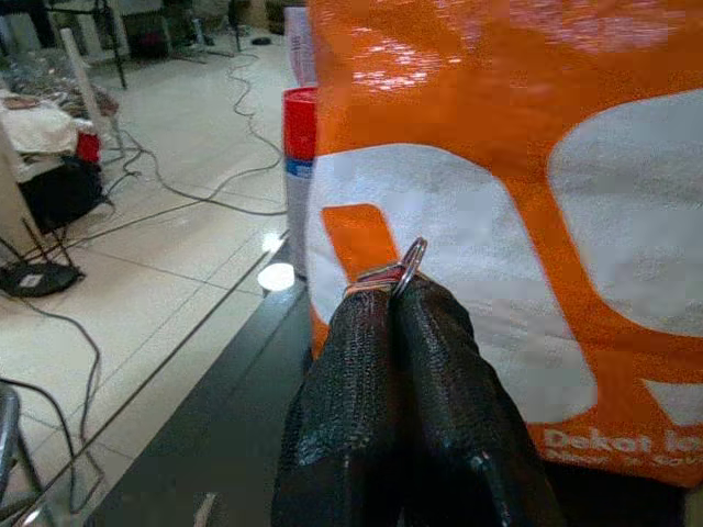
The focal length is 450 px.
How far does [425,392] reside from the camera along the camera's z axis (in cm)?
6.3

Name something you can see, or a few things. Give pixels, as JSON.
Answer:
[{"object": "keys", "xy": [409, 260]}]

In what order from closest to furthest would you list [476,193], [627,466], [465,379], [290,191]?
1. [465,379]
2. [476,193]
3. [627,466]
4. [290,191]

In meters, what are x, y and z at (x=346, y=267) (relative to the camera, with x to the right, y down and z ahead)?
(-0.004, 0.004, 0.272)

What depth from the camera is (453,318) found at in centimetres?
7.9

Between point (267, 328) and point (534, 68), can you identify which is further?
point (267, 328)

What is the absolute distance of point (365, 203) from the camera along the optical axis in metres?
0.246

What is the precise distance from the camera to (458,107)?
7.75 inches

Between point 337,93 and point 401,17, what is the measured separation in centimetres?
5.2

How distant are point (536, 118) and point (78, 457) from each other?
37.5 centimetres

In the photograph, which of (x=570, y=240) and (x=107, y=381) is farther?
(x=107, y=381)

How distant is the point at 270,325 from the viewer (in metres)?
0.432

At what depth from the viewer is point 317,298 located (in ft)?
1.016

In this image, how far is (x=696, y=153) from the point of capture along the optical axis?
16.5 cm

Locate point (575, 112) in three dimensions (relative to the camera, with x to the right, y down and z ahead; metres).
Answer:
(0.089, -0.059, 0.176)

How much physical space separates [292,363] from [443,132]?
0.848ft

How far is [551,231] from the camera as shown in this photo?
0.663ft

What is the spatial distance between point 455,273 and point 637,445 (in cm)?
14.8
